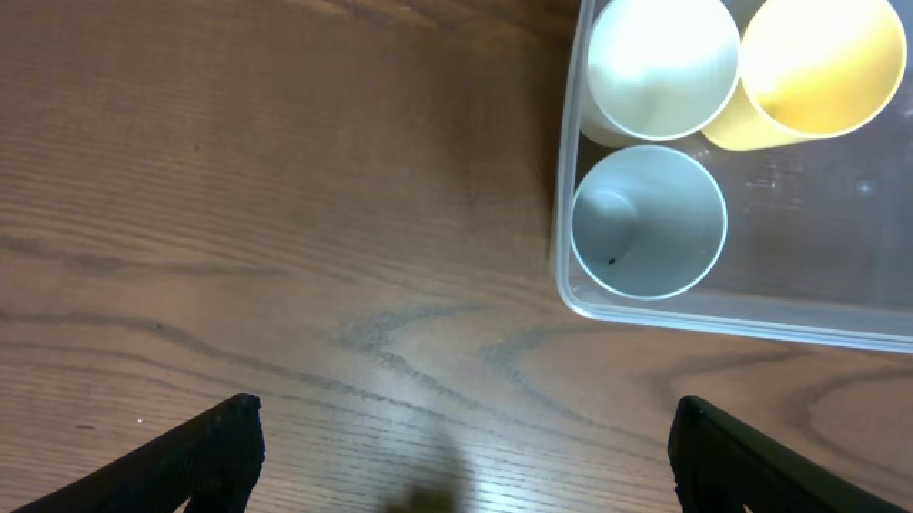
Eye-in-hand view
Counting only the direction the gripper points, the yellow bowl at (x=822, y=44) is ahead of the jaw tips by 195 mm.
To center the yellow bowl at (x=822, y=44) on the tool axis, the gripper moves 191 mm right and 66 mm up.
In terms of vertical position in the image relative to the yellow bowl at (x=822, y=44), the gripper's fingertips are further down.
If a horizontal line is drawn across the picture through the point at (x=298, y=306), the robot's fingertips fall below it.
